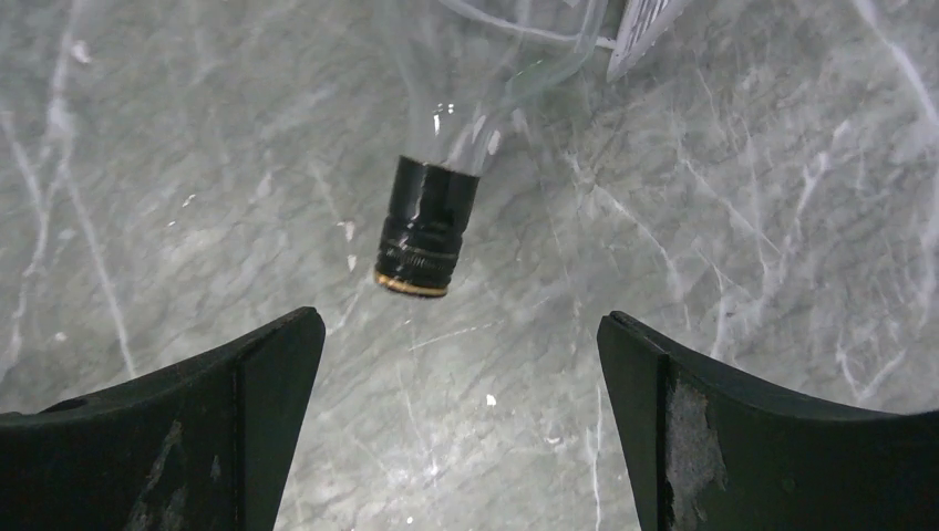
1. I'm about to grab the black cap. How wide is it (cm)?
Approx. 2.7 cm
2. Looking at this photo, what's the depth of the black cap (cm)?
Approx. 16.2 cm
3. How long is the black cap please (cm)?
Approx. 4.4 cm
